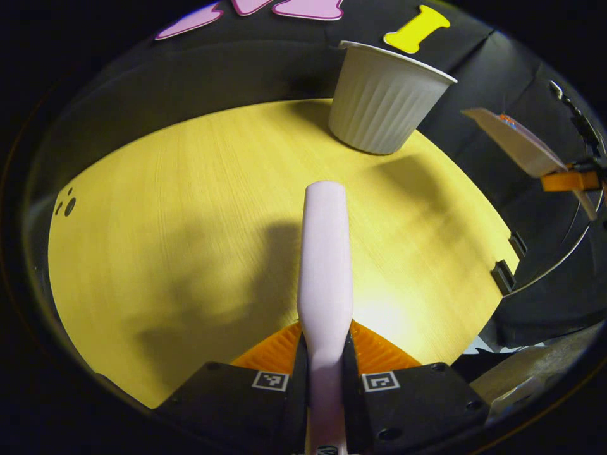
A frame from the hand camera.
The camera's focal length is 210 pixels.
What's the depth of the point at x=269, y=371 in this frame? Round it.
8 cm
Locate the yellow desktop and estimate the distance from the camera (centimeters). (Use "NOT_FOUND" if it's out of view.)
x=184, y=215, 26 cm
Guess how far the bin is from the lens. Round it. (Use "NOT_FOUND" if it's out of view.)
26 cm
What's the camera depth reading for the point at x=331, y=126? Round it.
40 cm
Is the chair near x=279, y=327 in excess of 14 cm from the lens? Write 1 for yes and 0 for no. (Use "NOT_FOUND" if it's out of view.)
NOT_FOUND
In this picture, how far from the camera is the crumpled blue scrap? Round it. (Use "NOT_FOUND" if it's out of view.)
NOT_FOUND
